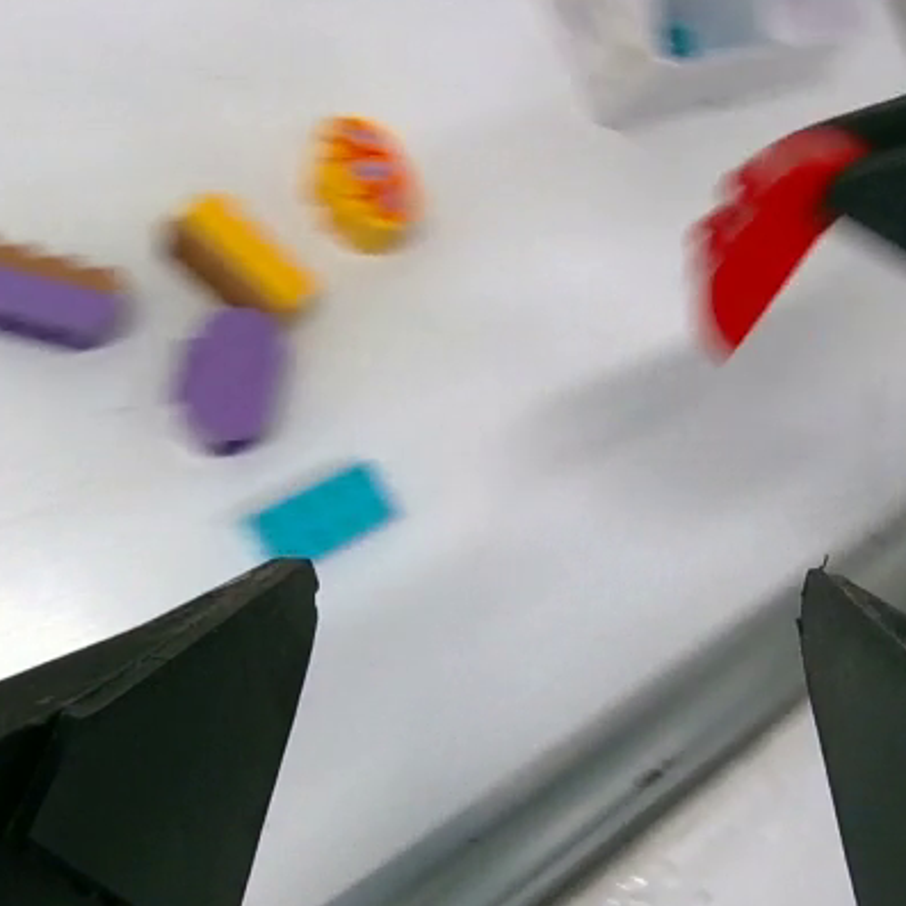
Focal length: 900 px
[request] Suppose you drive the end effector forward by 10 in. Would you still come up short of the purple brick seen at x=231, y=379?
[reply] No
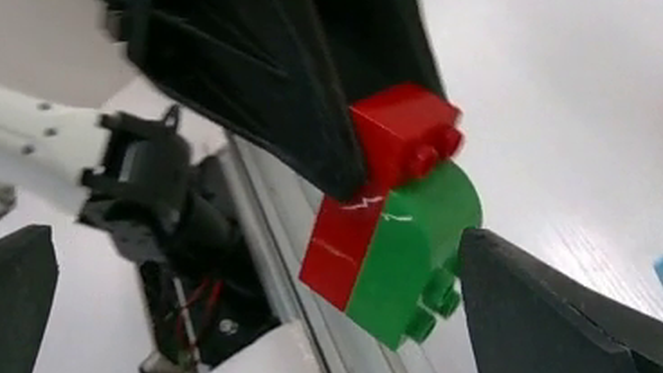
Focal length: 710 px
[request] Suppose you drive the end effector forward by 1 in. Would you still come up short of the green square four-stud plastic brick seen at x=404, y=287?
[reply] No
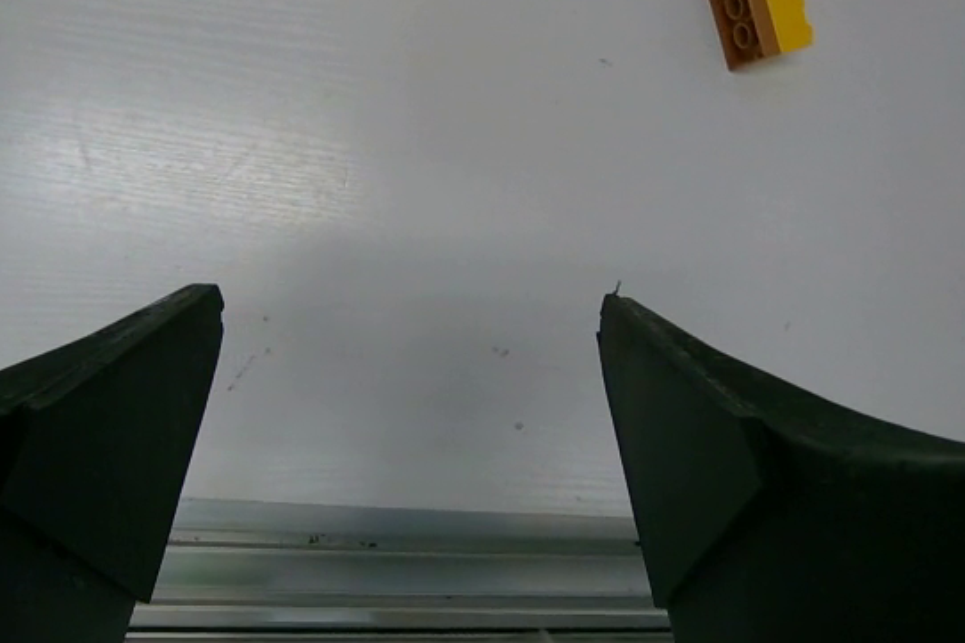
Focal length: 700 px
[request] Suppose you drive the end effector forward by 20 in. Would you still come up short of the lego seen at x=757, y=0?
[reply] No
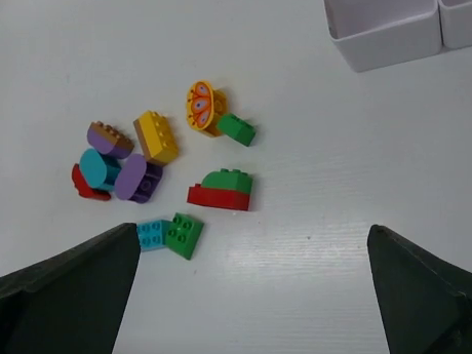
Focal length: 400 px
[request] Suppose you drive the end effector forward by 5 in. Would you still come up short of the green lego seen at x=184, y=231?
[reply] Yes
